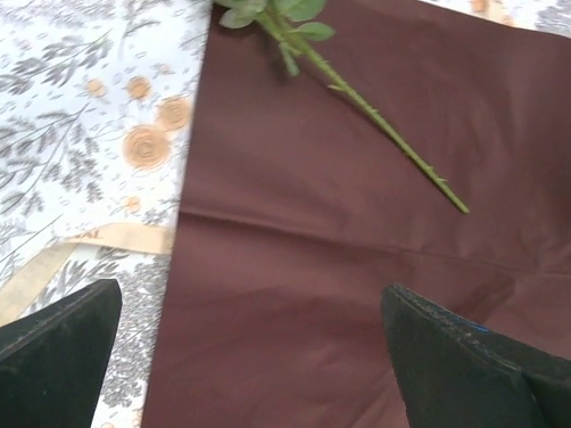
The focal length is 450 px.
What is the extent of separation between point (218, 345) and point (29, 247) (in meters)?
0.180

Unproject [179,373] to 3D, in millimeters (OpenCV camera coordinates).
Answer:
(-91, 136, 368)

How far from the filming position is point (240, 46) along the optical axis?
1.395 feet

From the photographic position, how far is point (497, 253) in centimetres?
46.5

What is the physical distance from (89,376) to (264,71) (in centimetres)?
36.0

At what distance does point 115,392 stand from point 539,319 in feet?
1.364

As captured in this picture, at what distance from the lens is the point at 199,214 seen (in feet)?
1.277

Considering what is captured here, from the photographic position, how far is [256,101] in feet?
1.382

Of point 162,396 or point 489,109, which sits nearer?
point 162,396

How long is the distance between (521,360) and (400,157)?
383 millimetres

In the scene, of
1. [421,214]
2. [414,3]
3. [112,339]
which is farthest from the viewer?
[414,3]

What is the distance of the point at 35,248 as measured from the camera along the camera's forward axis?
35.5 centimetres

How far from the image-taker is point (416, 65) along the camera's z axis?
1.550 ft

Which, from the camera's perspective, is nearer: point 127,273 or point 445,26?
point 127,273

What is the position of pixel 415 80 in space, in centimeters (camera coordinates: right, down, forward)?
(13.1, -13.5, 47.0)

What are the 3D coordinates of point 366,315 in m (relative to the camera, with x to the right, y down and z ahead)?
(0.076, 0.095, 0.419)

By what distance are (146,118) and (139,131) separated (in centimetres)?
1.3

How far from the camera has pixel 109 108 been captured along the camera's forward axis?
0.387m

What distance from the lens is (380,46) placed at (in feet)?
1.524

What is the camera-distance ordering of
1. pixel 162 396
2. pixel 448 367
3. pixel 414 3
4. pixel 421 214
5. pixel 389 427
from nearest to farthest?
pixel 448 367, pixel 162 396, pixel 389 427, pixel 421 214, pixel 414 3

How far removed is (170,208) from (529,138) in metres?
0.384

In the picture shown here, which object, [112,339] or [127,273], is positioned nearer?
[112,339]

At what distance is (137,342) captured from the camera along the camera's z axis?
1.203 ft
